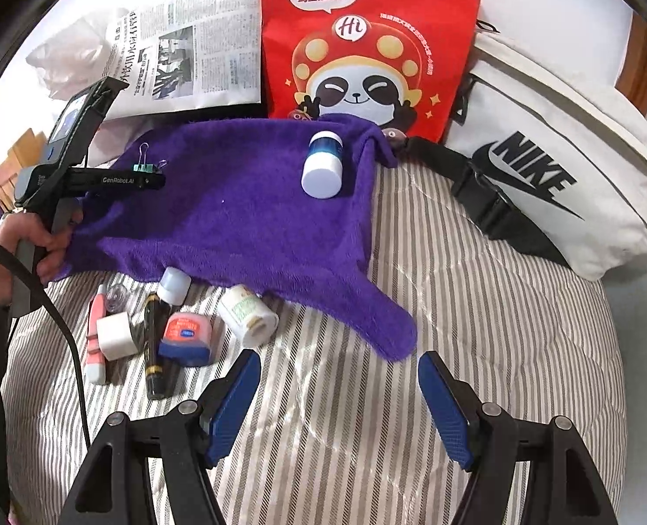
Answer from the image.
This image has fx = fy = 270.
Operator: Distance from camera: which is greater, the surface at column 342, row 270 or the surface at column 150, row 89? Answer in a sentence.
Robot: Of the pair the surface at column 342, row 270 and the surface at column 150, row 89, the one farther out is the surface at column 150, row 89.
Operator: Estimate how far the surface at column 513, row 146 lies from the surface at column 510, row 171 in the physical scene. Answer in a sentence.
Robot: The straight-line distance between the surface at column 510, row 171 and the surface at column 513, row 146 is 28 millimetres.
Operator: Of the surface at column 199, row 321 and the surface at column 510, row 171, which sits deeper in the scene? Answer in a sentence.
Robot: Given the surface at column 199, row 321 and the surface at column 510, row 171, the farther one from the lens is the surface at column 510, row 171.
Operator: Depth ordering question: the surface at column 511, row 212 in front of the surface at column 383, row 365 relative to the camera? True or false?
Robot: False.
Operator: How far is the surface at column 513, row 146 from me, looking through this camera? Answer in a sentence.
Robot: The surface at column 513, row 146 sits 211 millimetres from the camera.
Operator: How far is the surface at column 150, row 89 from the surface at column 511, row 212? Answer in a sentence.
Robot: The surface at column 150, row 89 and the surface at column 511, row 212 sit about 449 millimetres from each other.
